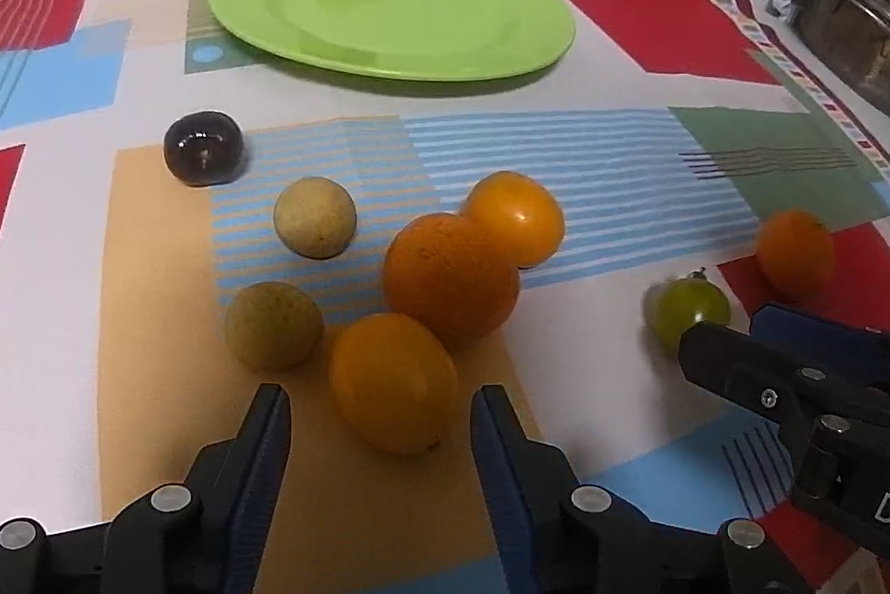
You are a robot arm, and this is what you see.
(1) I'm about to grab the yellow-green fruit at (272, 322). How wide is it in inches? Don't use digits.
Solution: one inch
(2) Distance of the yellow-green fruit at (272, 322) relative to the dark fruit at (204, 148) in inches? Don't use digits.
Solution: three inches
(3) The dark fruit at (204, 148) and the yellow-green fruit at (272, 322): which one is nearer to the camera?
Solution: the yellow-green fruit
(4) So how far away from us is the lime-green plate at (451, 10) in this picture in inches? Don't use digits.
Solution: twelve inches
